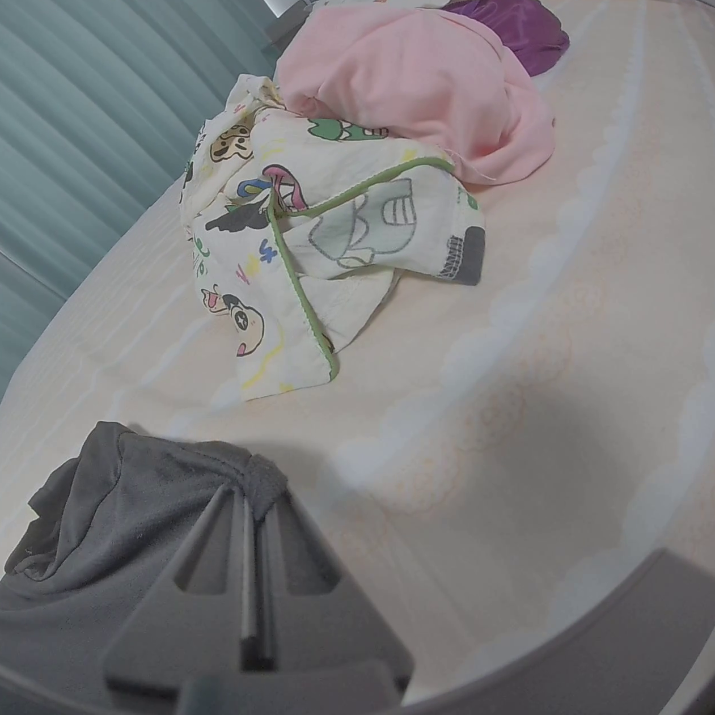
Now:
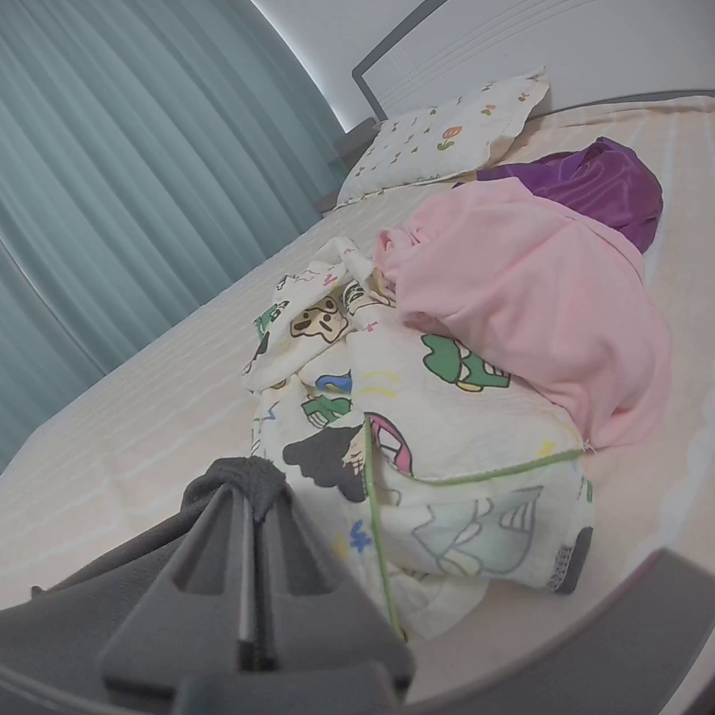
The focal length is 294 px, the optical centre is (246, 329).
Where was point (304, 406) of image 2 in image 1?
[227, 206]
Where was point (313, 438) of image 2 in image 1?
[230, 212]
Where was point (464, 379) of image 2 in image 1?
[344, 138]
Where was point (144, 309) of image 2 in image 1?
[95, 228]
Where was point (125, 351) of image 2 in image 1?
[80, 272]
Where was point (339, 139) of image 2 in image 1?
[270, 24]
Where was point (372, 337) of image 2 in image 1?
[265, 124]
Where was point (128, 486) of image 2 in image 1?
[101, 354]
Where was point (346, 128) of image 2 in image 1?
[277, 14]
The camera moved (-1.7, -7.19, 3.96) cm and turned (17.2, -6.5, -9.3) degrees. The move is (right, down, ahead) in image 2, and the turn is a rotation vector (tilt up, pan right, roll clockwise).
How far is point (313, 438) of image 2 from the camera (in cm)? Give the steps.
Match in image 1: (230, 212)
Lens distortion: small
Without the rotation = (230, 212) rotated by (-17.2, 6.5, 9.3) degrees = (274, 307)
Parallax in y = 307 - 438 = -131 px
Pixels from centre = 307 - 329 = -22 px
Depth = (focal length * move down - pixels from centre * move ahead) / parallax = (294 * (-7.19) - (-22) * 3.96) / (-131) = (-2113.86 - (-87.12)) / (-131) = -2026.74 / (-131) = 15.5 cm
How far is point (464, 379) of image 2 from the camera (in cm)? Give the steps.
Match in image 1: (344, 138)
Lens distortion: too large to triangulate
Depth: about 11.4 cm
